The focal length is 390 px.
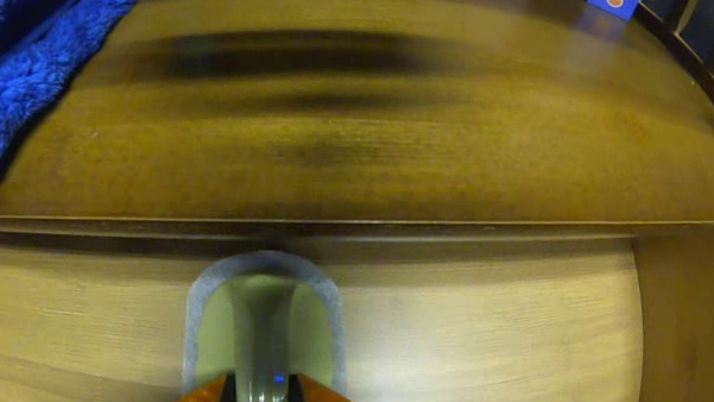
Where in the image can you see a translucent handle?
[261,318]

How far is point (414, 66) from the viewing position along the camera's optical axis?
12.1 centimetres

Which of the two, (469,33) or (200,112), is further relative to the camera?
(469,33)

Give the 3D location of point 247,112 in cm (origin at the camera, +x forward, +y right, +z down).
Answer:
(10.2, -2.9, -2.8)

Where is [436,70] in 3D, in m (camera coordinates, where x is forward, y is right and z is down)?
(0.121, 0.028, -0.049)

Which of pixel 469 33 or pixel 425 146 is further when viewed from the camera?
pixel 469 33

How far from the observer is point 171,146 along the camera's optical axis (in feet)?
0.303

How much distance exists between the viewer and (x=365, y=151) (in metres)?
0.099

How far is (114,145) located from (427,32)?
11.7 centimetres

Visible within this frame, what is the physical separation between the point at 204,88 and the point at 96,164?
4.1cm

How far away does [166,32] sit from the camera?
12.0 cm

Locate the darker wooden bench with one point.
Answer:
(351, 127)

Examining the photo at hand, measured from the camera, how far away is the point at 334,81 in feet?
0.367

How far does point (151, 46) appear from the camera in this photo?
4.52 inches

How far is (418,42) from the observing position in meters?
0.129

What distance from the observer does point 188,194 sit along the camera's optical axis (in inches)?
3.38

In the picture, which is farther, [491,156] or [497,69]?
[497,69]

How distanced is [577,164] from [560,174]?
0.43 inches
